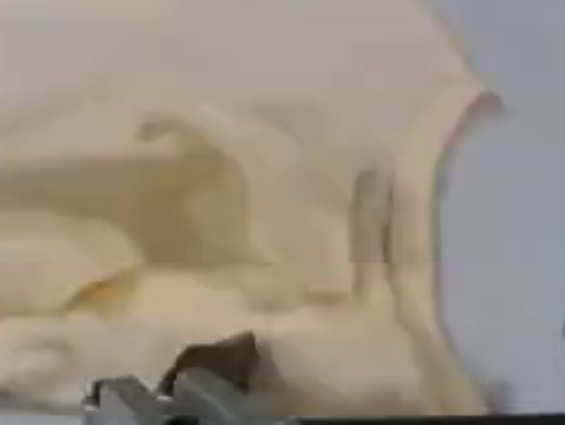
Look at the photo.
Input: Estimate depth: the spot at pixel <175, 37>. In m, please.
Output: approx. 0.421m
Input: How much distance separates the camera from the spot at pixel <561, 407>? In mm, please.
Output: approx. 227mm
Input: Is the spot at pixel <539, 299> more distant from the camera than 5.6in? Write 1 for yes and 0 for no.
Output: 1
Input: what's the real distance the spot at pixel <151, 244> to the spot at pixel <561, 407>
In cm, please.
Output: approx. 15.0cm
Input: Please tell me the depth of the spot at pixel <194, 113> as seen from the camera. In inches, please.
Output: approx. 13.6in
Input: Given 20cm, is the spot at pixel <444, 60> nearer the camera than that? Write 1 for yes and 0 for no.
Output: 0
